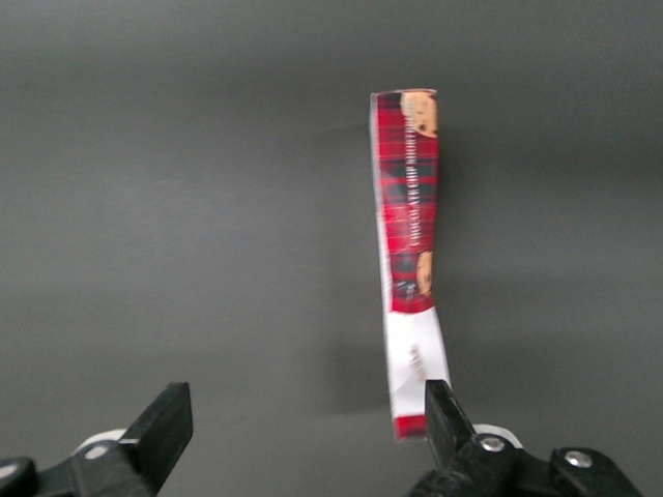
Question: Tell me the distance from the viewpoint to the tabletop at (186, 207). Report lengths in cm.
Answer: 35.8 cm.

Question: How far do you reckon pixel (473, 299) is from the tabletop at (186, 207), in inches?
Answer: 10.7 in.

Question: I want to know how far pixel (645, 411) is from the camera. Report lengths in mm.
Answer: 366 mm.

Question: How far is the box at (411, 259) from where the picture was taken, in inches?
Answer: 10.7 in.

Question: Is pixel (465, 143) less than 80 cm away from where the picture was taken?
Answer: Yes.

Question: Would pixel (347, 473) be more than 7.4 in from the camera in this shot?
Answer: Yes.

